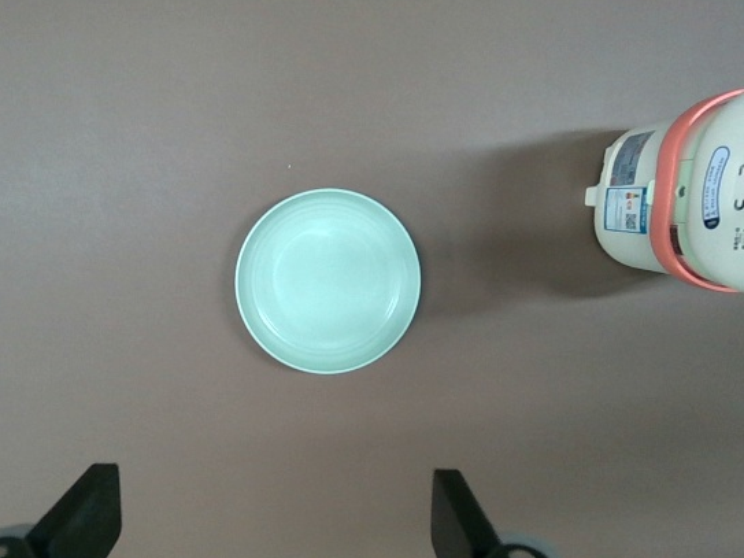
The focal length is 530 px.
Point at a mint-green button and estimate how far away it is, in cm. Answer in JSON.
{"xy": [328, 274], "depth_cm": 56.1}
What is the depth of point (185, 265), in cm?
56.0
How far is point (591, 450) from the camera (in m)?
0.596
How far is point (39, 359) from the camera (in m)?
0.573
